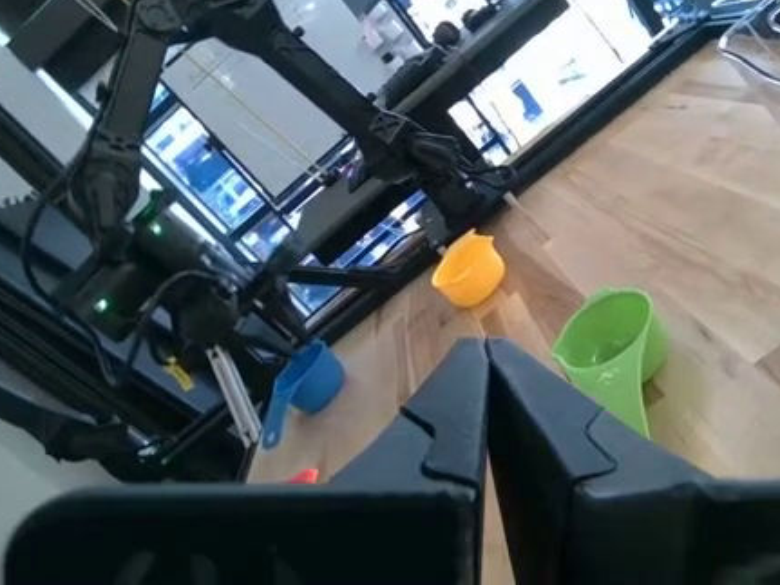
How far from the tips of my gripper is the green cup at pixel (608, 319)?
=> 289 mm
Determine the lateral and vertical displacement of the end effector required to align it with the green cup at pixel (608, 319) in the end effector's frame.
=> right: 100 mm, then down: 113 mm
